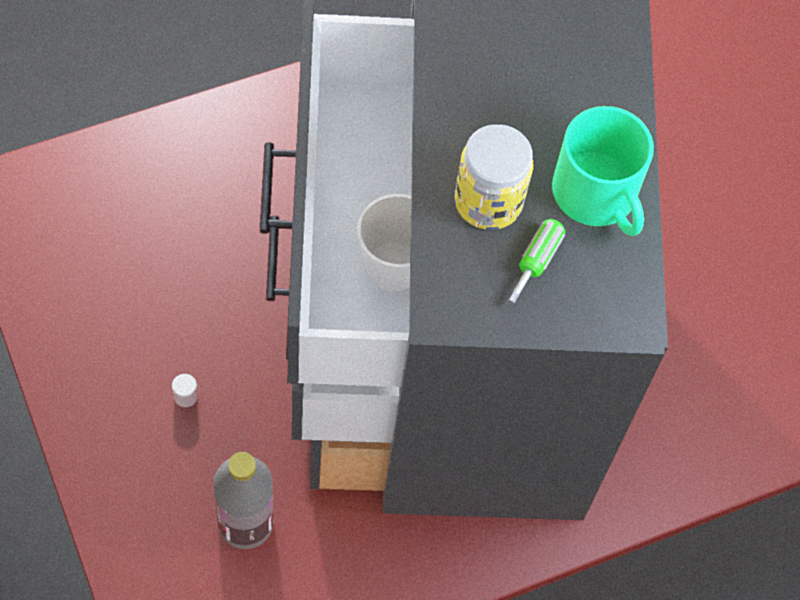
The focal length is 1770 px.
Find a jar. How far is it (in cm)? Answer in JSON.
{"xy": [493, 177], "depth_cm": 167.4}
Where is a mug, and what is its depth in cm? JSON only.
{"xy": [603, 157], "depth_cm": 180.0}
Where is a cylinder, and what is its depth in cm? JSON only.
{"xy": [184, 390], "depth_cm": 218.0}
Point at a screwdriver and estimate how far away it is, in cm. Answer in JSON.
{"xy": [539, 253], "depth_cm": 172.6}
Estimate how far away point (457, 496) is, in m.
2.104
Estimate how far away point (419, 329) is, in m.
1.710
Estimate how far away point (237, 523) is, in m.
2.049
